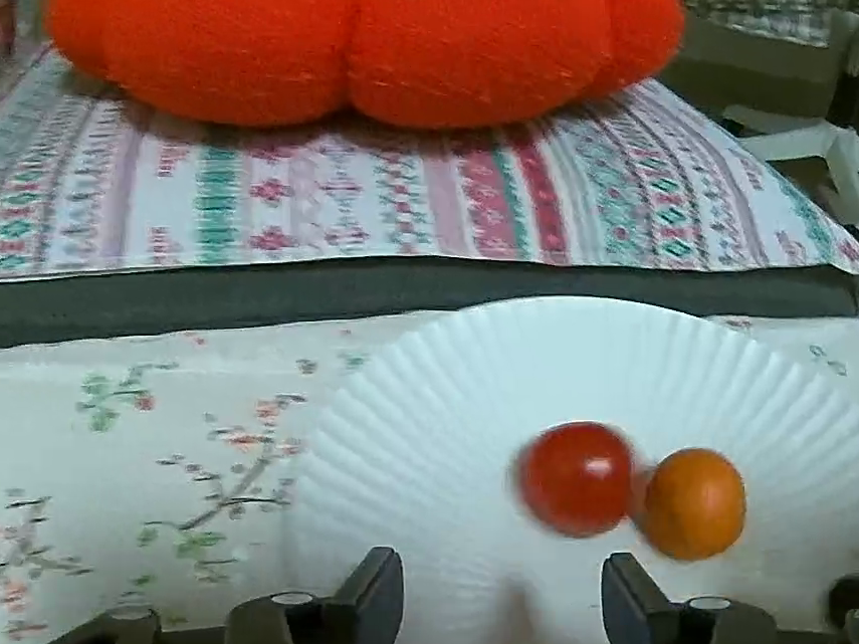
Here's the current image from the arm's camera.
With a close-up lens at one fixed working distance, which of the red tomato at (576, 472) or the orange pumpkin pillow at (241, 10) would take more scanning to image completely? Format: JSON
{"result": "the orange pumpkin pillow"}
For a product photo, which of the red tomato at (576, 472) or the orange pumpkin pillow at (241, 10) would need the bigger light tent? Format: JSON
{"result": "the orange pumpkin pillow"}
